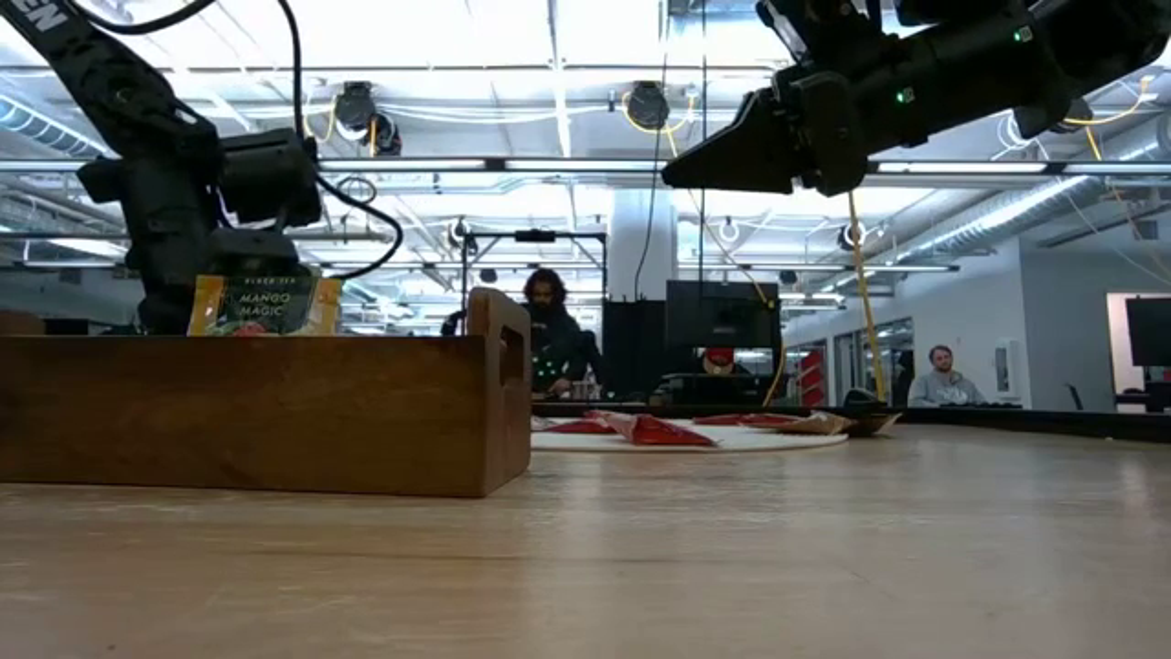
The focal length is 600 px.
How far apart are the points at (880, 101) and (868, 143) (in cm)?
2.4
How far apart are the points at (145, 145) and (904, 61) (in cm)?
50.4
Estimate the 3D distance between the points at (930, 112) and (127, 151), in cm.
53.9
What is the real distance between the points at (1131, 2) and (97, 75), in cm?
62.1
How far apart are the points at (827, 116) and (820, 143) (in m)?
0.012
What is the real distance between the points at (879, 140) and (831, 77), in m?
0.090
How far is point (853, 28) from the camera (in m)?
0.316
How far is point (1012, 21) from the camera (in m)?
0.302
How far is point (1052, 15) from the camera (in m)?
0.326
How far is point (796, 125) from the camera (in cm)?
27.0
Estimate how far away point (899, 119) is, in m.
0.323
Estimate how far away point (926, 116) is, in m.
0.321
